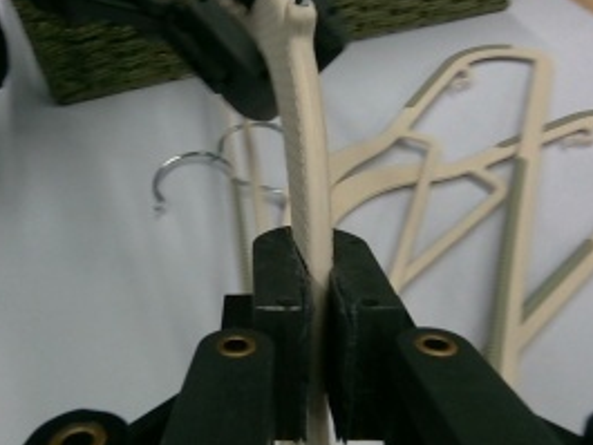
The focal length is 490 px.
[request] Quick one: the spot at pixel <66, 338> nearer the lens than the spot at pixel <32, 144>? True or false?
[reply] true
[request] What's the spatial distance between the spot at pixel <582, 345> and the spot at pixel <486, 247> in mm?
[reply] 63 millimeters
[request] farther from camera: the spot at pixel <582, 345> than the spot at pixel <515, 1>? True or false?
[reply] false
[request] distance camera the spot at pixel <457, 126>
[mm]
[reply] 325 millimeters
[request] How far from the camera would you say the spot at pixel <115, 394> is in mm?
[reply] 202 millimeters
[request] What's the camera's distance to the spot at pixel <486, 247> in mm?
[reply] 263 millimeters
